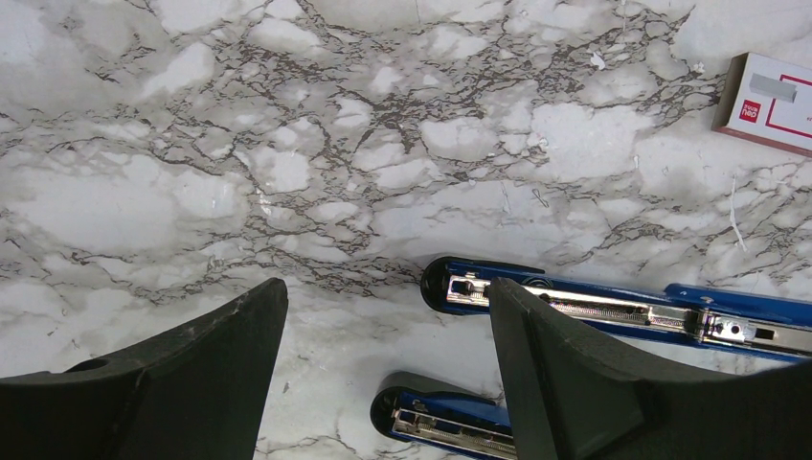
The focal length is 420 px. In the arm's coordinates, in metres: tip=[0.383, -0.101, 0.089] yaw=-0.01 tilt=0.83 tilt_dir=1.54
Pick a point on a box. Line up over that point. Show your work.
Box: pixel (765, 104)
Going straight down, the gripper lands at: (390, 264)
Offset right in the image: about 0.192 m
Offset up in the image: about 0.083 m
Image right, in the arm's axes = (cos(yaw), sin(yaw)) = (cos(-0.01), sin(-0.01)) = (1.000, -0.010)
Image up, in the arm's axes = (-sin(yaw), cos(yaw)) = (0.010, 1.000)
Move = offset right * image right + offset up * image up = 0.192 * (1.000, -0.010) + 0.083 * (0.010, 1.000) = (0.193, 0.081) m
New position = tip + move = (0.383, -0.101) + (0.193, 0.081) = (0.576, -0.020) m
Length of the move = sqrt(0.193^2 + 0.081^2) = 0.209 m
Lined up before moving (within 0.02 m)? 0.209 >= 0.02, so no
